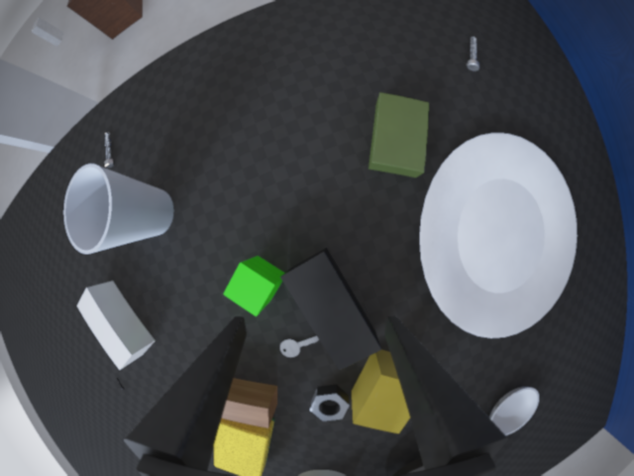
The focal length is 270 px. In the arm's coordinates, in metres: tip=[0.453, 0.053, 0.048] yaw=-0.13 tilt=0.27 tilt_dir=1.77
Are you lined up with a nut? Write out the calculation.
Nut: at (330, 410)
Spot straight below the gripper: (327, 277)
Offset right in the picture ≈ 0.003 m
Offset up in the picture ≈ -0.169 m
Picture right, in the arm's axes = (cos(yaw), sin(yaw)) = (cos(-0.13), sin(-0.13)) = (0.992, -0.130)
Picture up, in the arm's axes = (-sin(yaw), cos(yaw)) = (0.130, 0.992)
Move = offset right · picture right + offset up · picture up = 0.003 · (0.992, -0.130) + (-0.169) · (0.130, 0.992) = (-0.019, -0.168) m
Target = tip + move = (0.453, 0.053) + (-0.019, -0.168) = (0.434, -0.115) m
Distance to move = √((-0.019)² + (-0.168)²) = 0.169 m
Lined up (within 0.02 m)? 0.169 ≥ 0.02, so no
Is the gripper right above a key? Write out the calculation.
Key: at (295, 345)
Spot straight below the gripper: (327, 277)
Offset right in the picture ≈ -0.036 m
Offset up in the picture ≈ -0.085 m
Picture right, in the arm's axes = (cos(yaw), sin(yaw)) = (cos(-0.13), sin(-0.13)) = (0.992, -0.130)
Picture up, in the arm's axes = (-sin(yaw), cos(yaw)) = (0.130, 0.992)
Move = offset right · picture right + offset up · picture up = -0.036 · (0.992, -0.130) + (-0.085) · (0.130, 0.992) = (-0.047, -0.080) m
Target = tip + move = (0.453, 0.053) + (-0.047, -0.080) = (0.406, -0.027) m
Distance to move = √((-0.047)² + (-0.080)²) = 0.093 m
Lined up (within 0.02 m)? 0.093 ≥ 0.02, so no
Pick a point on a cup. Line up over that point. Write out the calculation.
Cup: at (127, 209)
Spot straight below the gripper: (327, 277)
Offset right in the picture ≈ -0.170 m
Offset up in the picture ≈ 0.060 m
Picture right, in the arm's axes = (cos(yaw), sin(yaw)) = (cos(-0.13), sin(-0.13)) = (0.992, -0.130)
Picture up, in the arm's axes = (-sin(yaw), cos(yaw)) = (0.130, 0.992)
Move = offset right · picture right + offset up · picture up = -0.170 · (0.992, -0.130) + 0.060 · (0.130, 0.992) = (-0.161, 0.082) m
Target = tip + move = (0.453, 0.053) + (-0.161, 0.082) = (0.292, 0.135) m
Distance to move = √((-0.161)² + 0.082²) = 0.181 m
Lined up already (within 0.02 m)? 0.181 ≥ 0.02, so no
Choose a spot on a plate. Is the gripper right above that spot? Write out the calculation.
Plate: at (497, 235)
Spot straight below the gripper: (327, 277)
Offset right in the picture ≈ 0.186 m
Offset up in the picture ≈ 0.033 m
Picture right, in the arm's axes = (cos(yaw), sin(yaw)) = (cos(-0.13), sin(-0.13)) = (0.992, -0.130)
Picture up, in the arm's axes = (-sin(yaw), cos(yaw)) = (0.130, 0.992)
Move = offset right · picture right + offset up · picture up = 0.186 · (0.992, -0.130) + 0.033 · (0.130, 0.992) = (0.189, 0.009) m
Target = tip + move = (0.453, 0.053) + (0.189, 0.009) = (0.642, 0.062) m
Distance to move = √(0.189² + 0.009²) = 0.189 m
Lined up (within 0.02 m)? 0.189 ≥ 0.02, so no
